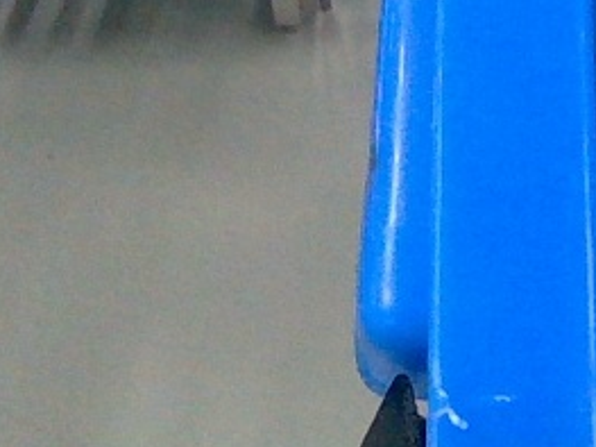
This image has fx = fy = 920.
the spot at [381, 164] z distance from camera = 4 in
the spot at [583, 393] camera distance = 3 in
point-to-point distance the spot at [381, 164]–the spot at [585, 296] = 1 in
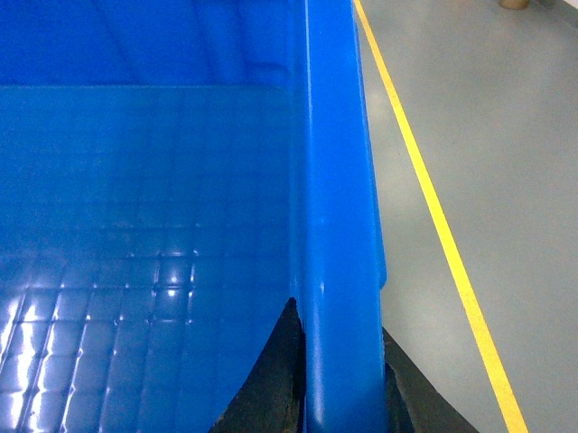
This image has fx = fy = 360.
the spot at [271, 281] z distance from camera = 10 in
the spot at [325, 98] camera distance = 4 in
point-to-point distance the spot at [277, 161]–the spot at [325, 98] = 7 in
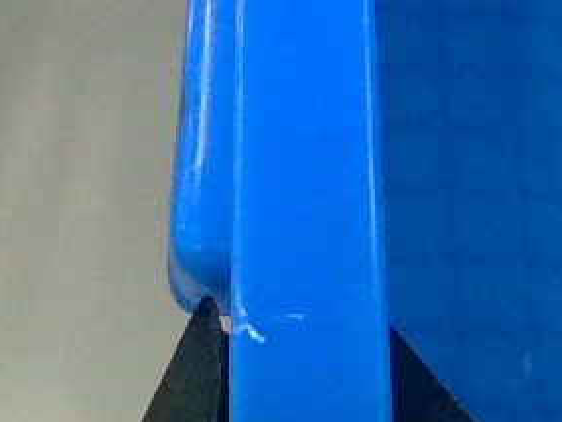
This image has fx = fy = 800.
the spot at [456, 357] z distance from camera = 9 in
the spot at [430, 117] camera distance = 10 in
point-to-point distance the spot at [158, 391]–the spot at [547, 377] = 7 in
